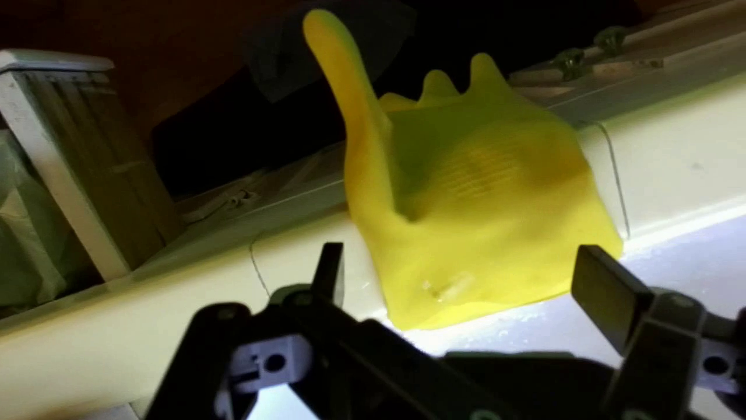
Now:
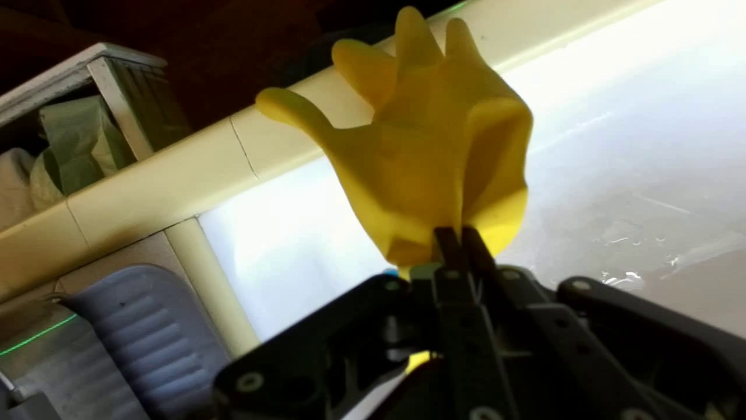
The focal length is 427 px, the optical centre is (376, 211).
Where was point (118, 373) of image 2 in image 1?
out of view
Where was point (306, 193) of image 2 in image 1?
hidden
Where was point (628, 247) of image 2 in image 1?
hidden
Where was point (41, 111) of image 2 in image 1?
out of view
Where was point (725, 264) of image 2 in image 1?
out of view
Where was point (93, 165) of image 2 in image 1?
[1, 231]
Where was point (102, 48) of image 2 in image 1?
[10, 59]
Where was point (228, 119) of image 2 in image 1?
[248, 252]
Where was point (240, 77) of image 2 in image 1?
[194, 42]
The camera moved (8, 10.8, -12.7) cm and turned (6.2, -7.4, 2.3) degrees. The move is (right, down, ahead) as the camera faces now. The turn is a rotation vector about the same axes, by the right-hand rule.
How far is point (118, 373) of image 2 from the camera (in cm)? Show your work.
In image 1: out of view, so can't triangulate
Depth ~ 30.5 cm
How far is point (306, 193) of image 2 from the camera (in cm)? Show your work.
In image 1: hidden, so can't triangulate
Depth ~ 36.6 cm
